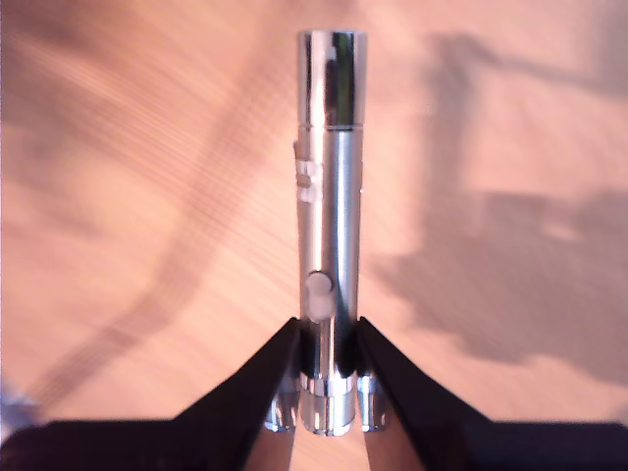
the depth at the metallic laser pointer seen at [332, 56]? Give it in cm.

About 9.2 cm

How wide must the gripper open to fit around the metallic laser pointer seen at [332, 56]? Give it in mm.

About 14 mm

